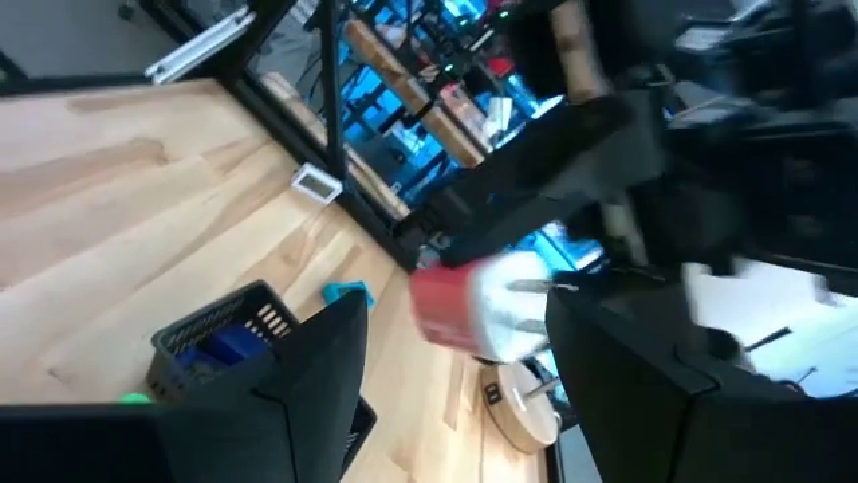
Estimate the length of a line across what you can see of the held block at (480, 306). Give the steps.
True span ≈ 3.0 cm
Endpoints: (480, 258), (480, 358)
Apparent span = 358 - 258 = 100 px
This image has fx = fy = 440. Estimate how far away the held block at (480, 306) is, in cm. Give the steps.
Depth = focal length × true span / apparent span = 440 × 3.0 / 100 = 13.2 cm
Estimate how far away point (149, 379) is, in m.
0.29
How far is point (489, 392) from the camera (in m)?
0.62
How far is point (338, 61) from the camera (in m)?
0.61
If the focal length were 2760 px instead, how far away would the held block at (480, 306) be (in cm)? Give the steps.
Depth = focal length × true span / apparent span = 2760 × 3.0 / 100 = 82.8 cm
